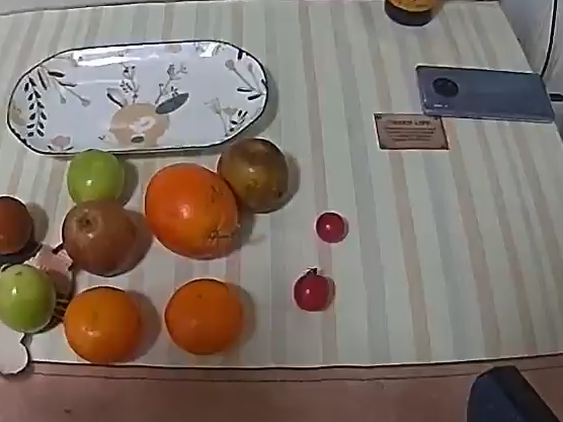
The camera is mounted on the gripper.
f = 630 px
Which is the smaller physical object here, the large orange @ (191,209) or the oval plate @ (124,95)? The large orange.
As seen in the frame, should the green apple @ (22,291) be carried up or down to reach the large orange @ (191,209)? Up.
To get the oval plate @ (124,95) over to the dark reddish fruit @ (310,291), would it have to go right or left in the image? Right.
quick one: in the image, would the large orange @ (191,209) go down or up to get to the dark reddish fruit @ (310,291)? Down.
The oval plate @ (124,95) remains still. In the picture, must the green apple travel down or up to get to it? Up.
